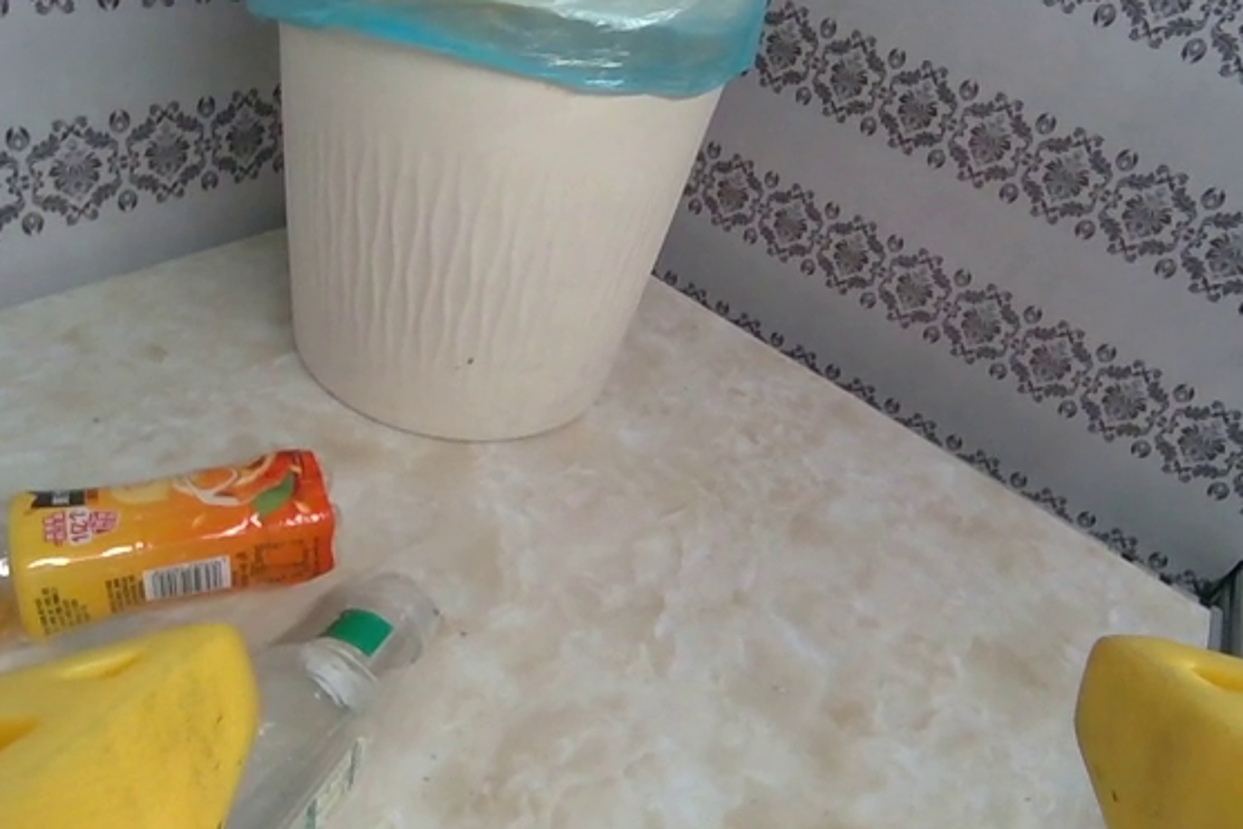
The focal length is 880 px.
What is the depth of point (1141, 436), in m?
0.664
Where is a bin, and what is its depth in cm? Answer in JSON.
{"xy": [486, 235], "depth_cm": 44.2}
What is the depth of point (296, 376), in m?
0.550
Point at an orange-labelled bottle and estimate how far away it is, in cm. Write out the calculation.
Pixel: (173, 541)
Edge pixels: (132, 486), (152, 601)
Apparent size = √((152 − 132)² + (601 − 486)²) = 117 px
Physical size ≈ 5.0 cm
Distance from the camera = focal length × physical size ÷ apparent size = 880 × 5.0 ÷ 117 = 37.6 cm
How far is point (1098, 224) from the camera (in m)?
0.625
